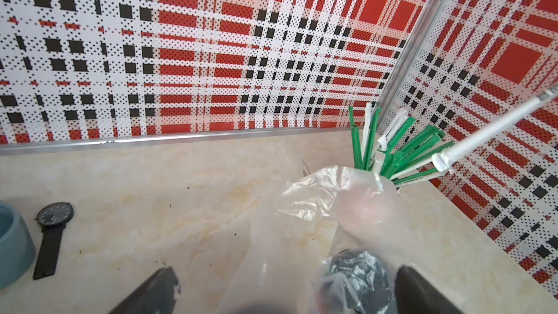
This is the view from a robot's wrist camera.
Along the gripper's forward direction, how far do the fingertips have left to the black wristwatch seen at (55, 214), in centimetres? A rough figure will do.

22 cm

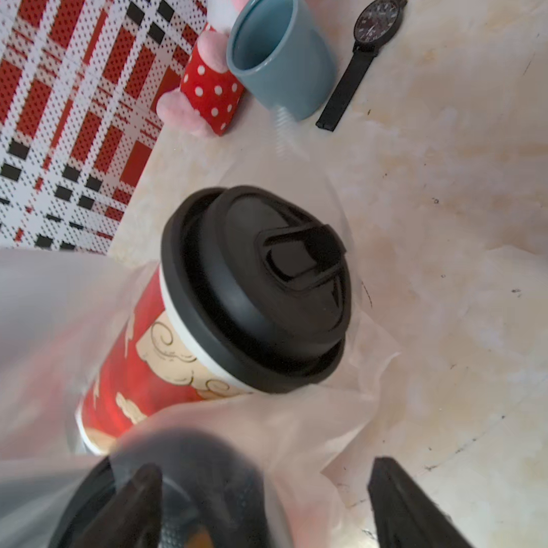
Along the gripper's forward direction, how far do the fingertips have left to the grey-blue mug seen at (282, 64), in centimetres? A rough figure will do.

26 cm

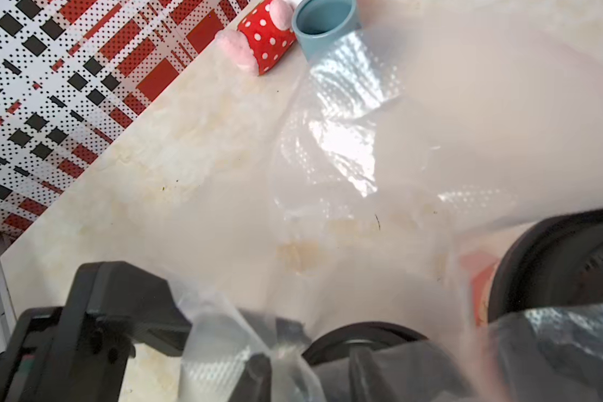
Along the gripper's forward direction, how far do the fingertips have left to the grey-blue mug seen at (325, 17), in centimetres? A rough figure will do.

41 cm

